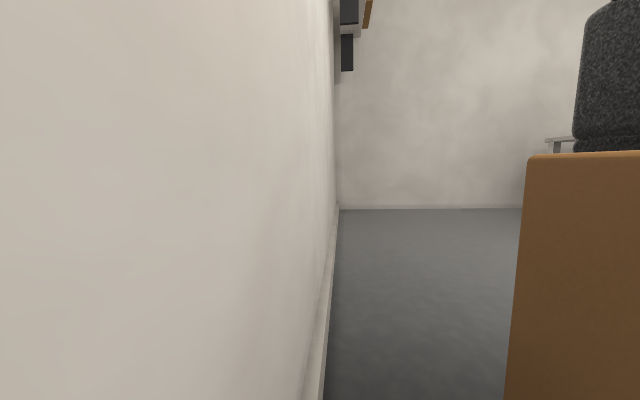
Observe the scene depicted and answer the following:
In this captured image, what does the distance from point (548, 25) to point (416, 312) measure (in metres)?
2.910

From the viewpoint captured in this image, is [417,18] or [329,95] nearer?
[329,95]

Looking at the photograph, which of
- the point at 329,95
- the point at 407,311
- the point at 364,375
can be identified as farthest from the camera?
the point at 329,95

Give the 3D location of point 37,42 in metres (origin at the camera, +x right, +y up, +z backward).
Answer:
(-0.074, 0.041, -0.064)

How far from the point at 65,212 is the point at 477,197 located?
9.477 ft

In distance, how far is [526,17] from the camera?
216.5cm

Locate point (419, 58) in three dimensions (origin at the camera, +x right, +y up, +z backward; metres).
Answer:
(0.940, 1.337, -2.296)

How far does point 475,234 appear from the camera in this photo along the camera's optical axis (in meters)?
1.609

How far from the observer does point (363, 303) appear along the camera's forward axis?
0.860m

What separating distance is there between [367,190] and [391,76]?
1.125 metres

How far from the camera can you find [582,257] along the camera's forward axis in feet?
0.926

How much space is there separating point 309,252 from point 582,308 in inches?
16.92

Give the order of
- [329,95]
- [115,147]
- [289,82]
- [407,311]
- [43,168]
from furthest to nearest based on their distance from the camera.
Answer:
[329,95]
[407,311]
[289,82]
[115,147]
[43,168]

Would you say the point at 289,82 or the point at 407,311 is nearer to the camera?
the point at 289,82

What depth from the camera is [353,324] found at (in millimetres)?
750

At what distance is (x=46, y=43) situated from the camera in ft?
0.216

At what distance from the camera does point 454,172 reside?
2.422m

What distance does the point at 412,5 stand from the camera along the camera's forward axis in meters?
2.234

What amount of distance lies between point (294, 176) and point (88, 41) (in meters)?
0.323

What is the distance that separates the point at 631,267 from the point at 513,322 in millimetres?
215

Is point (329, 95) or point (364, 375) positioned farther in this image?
point (329, 95)

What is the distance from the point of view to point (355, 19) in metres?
1.412

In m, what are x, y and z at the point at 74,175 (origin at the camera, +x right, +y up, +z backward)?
(-0.073, 0.007, -0.072)
